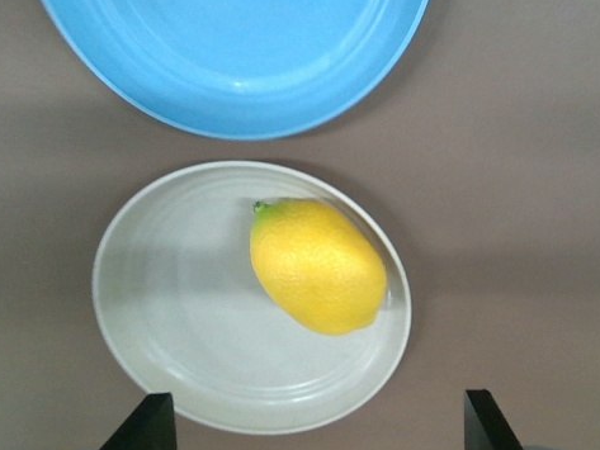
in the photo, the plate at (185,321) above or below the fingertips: above
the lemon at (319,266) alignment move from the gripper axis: left 0.6 cm, up 2.4 cm
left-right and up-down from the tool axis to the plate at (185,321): left 10.1 cm, down 2.9 cm
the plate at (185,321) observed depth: 33.3 cm
